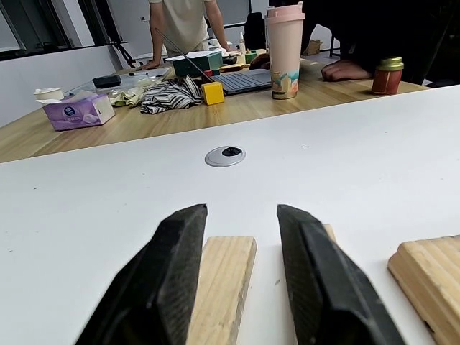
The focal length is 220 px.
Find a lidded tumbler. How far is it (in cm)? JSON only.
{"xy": [285, 50], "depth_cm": 46.8}
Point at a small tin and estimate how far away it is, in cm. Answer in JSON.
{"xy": [387, 75], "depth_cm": 43.4}
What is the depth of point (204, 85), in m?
0.537
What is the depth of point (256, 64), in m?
0.855
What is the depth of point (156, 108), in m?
0.546
